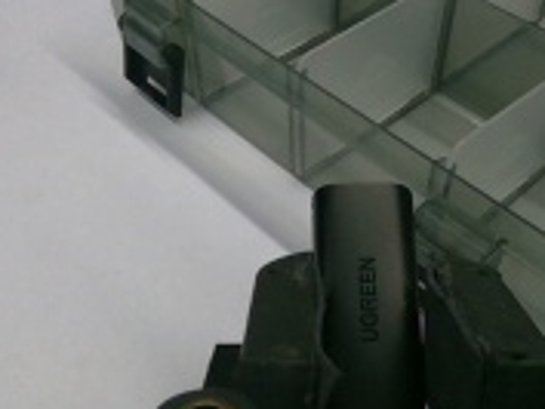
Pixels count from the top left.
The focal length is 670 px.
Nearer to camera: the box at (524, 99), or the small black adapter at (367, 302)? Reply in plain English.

The small black adapter.

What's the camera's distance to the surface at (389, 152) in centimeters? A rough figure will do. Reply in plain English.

It's 16 centimeters away.

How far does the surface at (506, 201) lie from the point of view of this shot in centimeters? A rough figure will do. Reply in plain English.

I'd say 19 centimeters.

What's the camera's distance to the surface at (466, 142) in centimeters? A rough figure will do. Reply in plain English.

Roughly 15 centimeters.

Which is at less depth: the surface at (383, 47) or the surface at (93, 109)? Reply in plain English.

Going with the surface at (383, 47).

